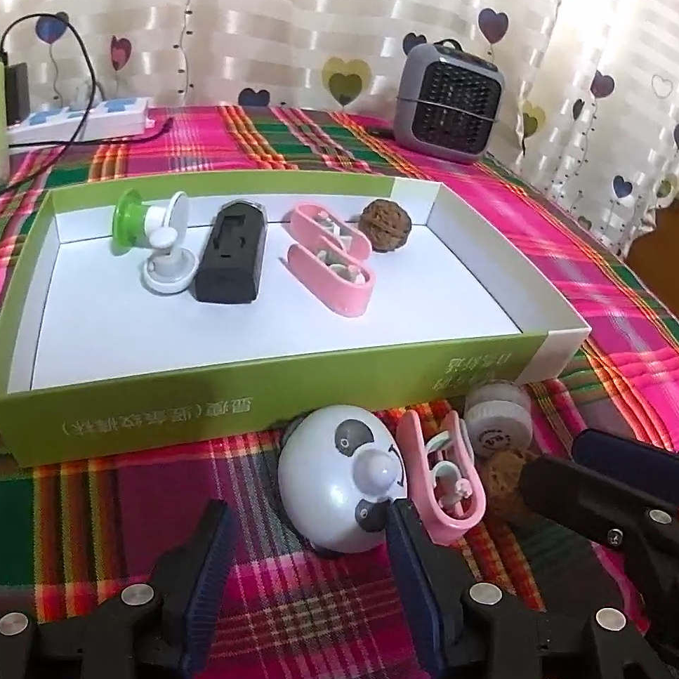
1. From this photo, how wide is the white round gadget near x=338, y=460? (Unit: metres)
About 0.036 m.
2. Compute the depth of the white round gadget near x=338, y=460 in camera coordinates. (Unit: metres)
0.120 m or so.
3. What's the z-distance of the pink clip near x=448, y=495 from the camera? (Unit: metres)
Approximately 0.129 m.
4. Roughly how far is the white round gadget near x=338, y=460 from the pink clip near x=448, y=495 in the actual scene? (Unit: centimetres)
Best guess: 3.8 cm.
